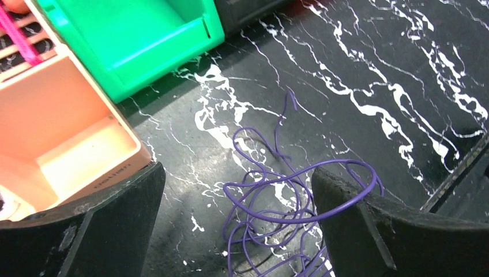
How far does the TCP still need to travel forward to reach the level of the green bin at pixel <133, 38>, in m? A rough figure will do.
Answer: 0.17 m.
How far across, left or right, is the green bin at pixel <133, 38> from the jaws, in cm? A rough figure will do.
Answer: Left 11 cm.
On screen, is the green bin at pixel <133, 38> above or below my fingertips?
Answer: Above.
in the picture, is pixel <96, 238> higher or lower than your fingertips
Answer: Lower.
